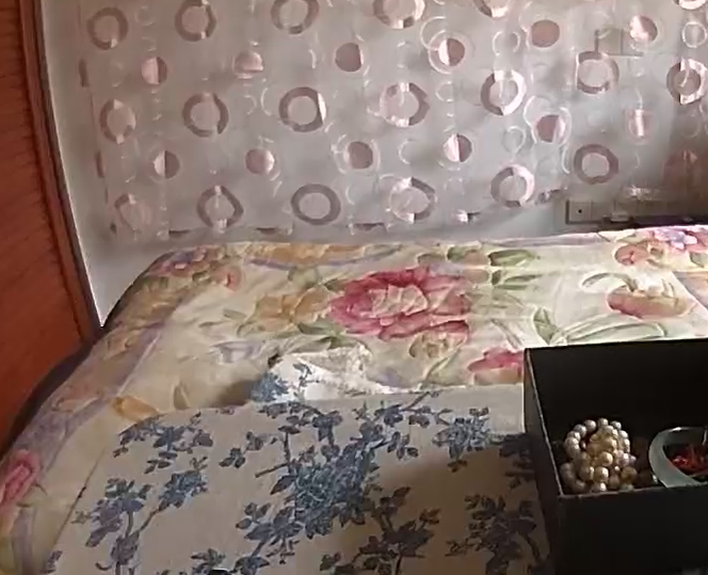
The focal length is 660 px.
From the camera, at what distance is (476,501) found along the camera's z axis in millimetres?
329

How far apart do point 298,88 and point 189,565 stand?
191.5cm

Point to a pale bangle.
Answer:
(664, 459)

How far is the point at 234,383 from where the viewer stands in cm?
102.1

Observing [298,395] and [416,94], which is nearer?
[298,395]

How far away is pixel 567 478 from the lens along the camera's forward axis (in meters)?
0.30

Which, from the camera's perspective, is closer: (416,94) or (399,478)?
(399,478)

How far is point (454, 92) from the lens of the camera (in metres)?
2.04

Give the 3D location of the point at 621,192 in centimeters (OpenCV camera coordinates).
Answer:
(89.0, -34.3, 209.4)

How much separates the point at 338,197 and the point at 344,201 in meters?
0.02

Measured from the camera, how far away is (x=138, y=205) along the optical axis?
2224 mm

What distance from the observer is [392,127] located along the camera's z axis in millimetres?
2097

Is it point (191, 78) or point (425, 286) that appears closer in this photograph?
point (425, 286)

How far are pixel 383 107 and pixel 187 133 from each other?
2.148ft

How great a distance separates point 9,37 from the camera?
105.2 centimetres

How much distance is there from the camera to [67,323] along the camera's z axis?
1260mm

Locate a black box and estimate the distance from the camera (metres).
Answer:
[678, 516], 0.241 metres

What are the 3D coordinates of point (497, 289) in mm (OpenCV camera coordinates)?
(276, 3, 1250)

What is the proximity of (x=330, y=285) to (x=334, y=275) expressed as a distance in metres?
0.04
